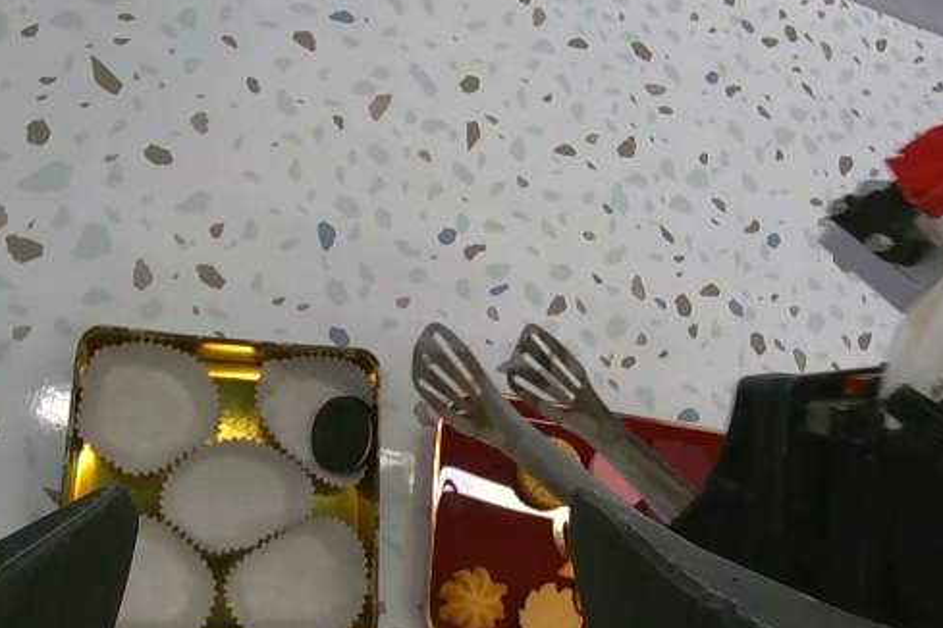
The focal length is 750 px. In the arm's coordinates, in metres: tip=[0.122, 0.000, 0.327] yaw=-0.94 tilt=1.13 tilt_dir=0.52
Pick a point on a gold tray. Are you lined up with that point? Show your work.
Gold tray: pixel (234, 361)
Going straight down, the gripper lands at: (239, 558)
Error right in the image ≈ -0.010 m
Error up in the image ≈ 0.114 m
Image right, in the arm's axes = (cos(yaw), sin(yaw)) = (cos(-0.94), sin(-0.94)) = (0.590, -0.808)
Image up, in the arm's axes = (-sin(yaw), cos(yaw)) = (0.808, 0.590)
Move = error right * image right + error up * image up = -0.010 * (0.590, -0.808) + 0.114 * (0.808, 0.590) = (0.086, 0.075) m
New position = tip + move = (0.122, 0.000) + (0.086, 0.075) = (0.208, 0.075) m
Length of the move = sqrt(0.086^2 + 0.075^2) = 0.114 m
Lined up (within 0.02 m)? 0.114 >= 0.02, so no
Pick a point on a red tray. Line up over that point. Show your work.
Red tray: pixel (483, 524)
Going straight down, the gripper lands at: (239, 558)
Error right in the image ≈ 0.157 m
Error up in the image ≈ 0.024 m
Image right, in the arm's axes = (cos(yaw), sin(yaw)) = (cos(-0.94), sin(-0.94)) = (0.590, -0.808)
Image up, in the arm's axes = (-sin(yaw), cos(yaw)) = (0.808, 0.590)
Move = error right * image right + error up * image up = 0.157 * (0.590, -0.808) + 0.024 * (0.808, 0.590) = (0.112, -0.113) m
New position = tip + move = (0.122, 0.000) + (0.112, -0.113) = (0.234, -0.113) m
Length of the move = sqrt(0.112^2 + (-0.113)^2) = 0.159 m
Already lined up (within 0.02 m)? 0.159 >= 0.02, so no
